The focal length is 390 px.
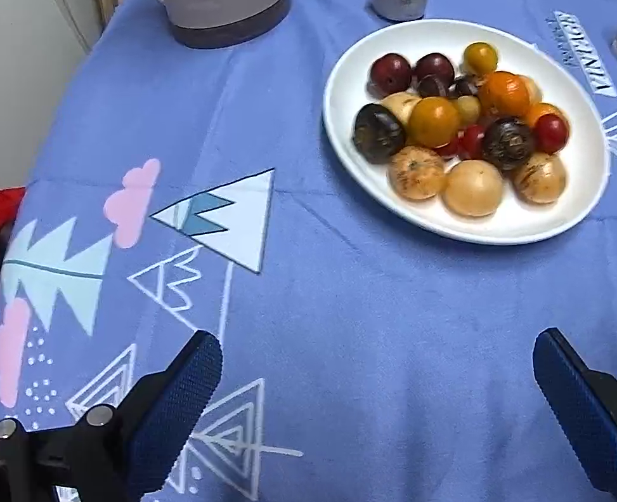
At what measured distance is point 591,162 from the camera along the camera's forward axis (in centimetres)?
26.8

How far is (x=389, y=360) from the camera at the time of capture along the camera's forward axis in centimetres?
25.4

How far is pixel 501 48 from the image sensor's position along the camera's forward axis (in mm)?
330

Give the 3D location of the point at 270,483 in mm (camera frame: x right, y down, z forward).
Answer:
(-32, 155, 229)

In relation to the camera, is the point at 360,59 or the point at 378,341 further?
the point at 360,59

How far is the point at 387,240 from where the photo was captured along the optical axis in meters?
0.29

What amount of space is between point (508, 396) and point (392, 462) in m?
0.09

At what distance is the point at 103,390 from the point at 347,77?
33.3 centimetres

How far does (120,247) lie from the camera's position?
0.31 meters

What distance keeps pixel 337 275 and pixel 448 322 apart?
0.09 metres

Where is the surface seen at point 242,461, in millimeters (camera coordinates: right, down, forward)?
(-50, 142, 237)

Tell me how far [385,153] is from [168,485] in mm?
294

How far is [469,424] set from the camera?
0.752 feet

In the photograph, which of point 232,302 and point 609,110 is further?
point 609,110

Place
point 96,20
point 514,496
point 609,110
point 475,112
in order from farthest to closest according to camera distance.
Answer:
point 96,20 → point 609,110 → point 475,112 → point 514,496

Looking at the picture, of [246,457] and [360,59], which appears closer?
[246,457]

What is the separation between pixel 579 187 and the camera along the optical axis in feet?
0.87

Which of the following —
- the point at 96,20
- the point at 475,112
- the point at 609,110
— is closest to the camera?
the point at 475,112

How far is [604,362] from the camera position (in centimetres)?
22.8

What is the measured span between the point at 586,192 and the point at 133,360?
0.38m

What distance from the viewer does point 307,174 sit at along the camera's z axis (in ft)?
1.04

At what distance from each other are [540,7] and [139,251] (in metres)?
0.57

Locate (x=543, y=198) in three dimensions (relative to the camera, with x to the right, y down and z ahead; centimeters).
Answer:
(17.9, -3.9, 25.7)
